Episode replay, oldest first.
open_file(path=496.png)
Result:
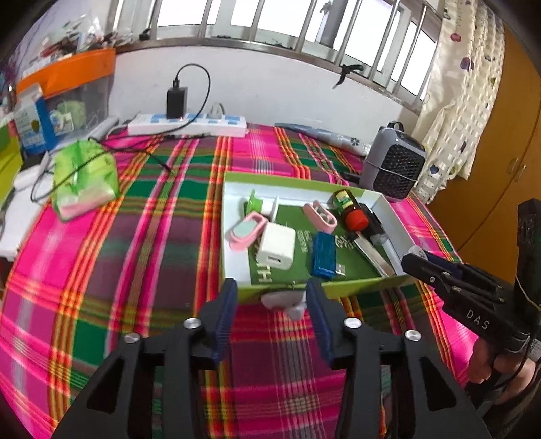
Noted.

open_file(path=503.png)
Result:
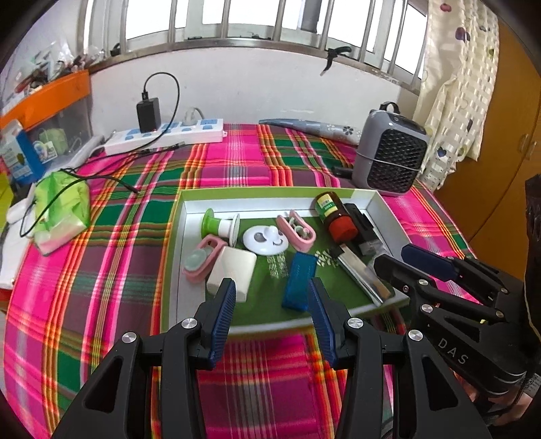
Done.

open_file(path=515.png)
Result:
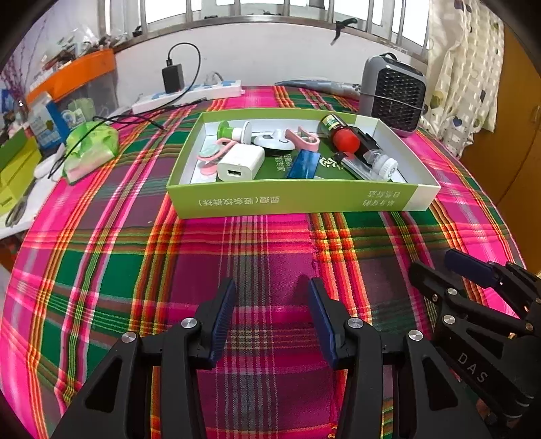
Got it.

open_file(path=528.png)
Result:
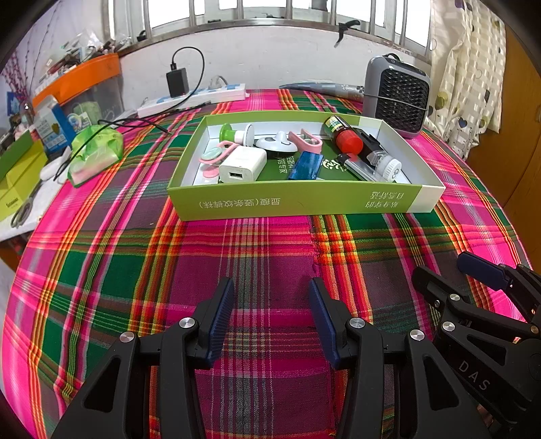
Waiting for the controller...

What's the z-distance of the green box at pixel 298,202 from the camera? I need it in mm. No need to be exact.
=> 150 millimetres
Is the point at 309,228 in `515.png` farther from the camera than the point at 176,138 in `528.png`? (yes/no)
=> no
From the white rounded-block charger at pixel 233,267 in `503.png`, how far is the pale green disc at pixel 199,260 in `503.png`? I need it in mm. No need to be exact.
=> 29 millimetres
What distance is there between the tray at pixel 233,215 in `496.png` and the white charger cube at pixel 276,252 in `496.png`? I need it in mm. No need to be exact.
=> 75 millimetres
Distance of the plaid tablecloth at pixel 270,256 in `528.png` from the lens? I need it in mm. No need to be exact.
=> 140 millimetres
